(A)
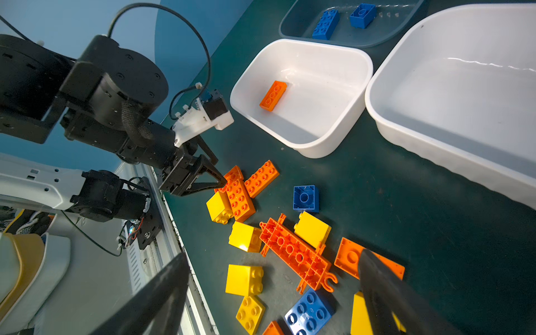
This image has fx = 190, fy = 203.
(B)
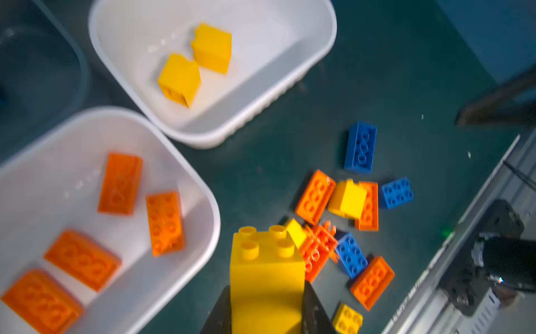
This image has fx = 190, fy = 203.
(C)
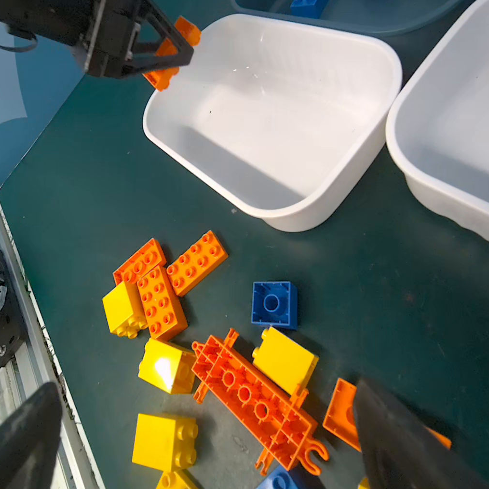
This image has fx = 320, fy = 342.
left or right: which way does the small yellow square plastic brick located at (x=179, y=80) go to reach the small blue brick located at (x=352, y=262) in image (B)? right
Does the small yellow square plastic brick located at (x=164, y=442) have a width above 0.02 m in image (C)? yes
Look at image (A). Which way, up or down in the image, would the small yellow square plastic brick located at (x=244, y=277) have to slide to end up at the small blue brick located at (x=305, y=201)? up
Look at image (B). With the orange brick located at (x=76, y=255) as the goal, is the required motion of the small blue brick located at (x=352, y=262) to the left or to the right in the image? left
